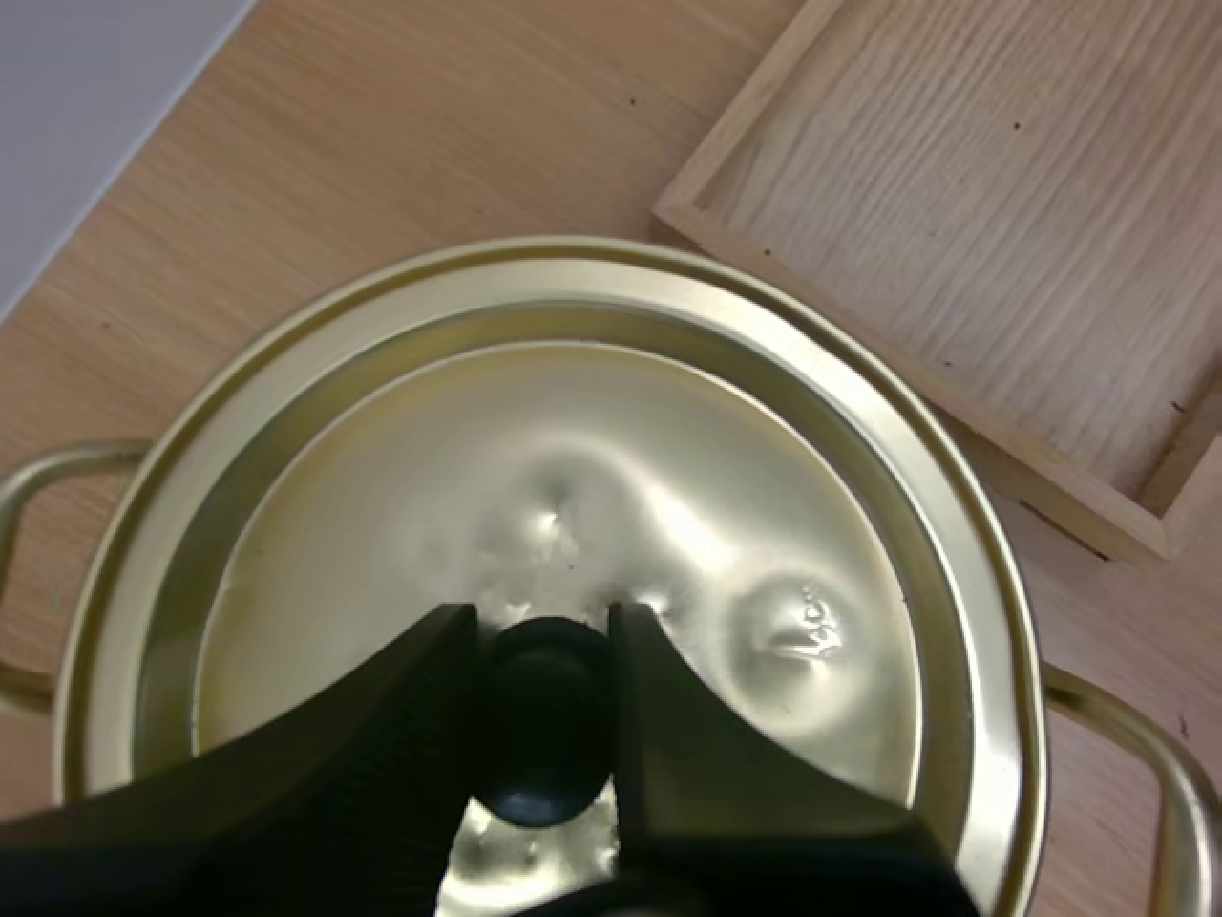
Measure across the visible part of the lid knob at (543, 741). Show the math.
Physical span ≈ 3.2 cm
Endpoints: (543, 618), (543, 828)
Span in pixels = 828 - 618 = 210 px
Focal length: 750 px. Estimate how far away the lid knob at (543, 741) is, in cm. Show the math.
Depth = focal length * physical span / span in pixels = 750 * 3.2 / 210 = 11.4 cm
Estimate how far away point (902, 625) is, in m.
0.139
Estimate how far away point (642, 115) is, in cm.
22.6
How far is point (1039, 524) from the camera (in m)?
0.210
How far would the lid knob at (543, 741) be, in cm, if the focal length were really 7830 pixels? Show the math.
Depth = focal length * physical span / span in pixels = 7830 * 3.2 / 210 = 119.3 cm
